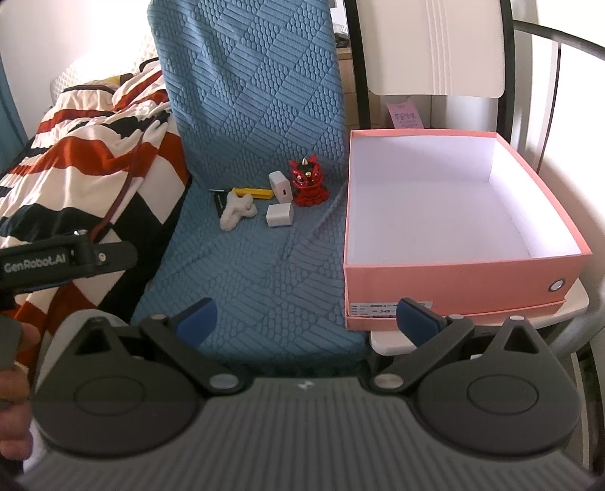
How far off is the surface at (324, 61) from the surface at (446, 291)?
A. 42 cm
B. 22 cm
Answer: A. 42 cm
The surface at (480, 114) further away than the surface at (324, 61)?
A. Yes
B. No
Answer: A. Yes
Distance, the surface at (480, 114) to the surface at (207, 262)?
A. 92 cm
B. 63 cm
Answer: A. 92 cm
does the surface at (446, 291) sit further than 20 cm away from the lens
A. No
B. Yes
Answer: B. Yes
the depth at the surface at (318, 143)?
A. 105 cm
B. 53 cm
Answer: B. 53 cm
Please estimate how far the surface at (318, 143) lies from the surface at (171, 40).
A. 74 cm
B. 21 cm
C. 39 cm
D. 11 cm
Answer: C. 39 cm
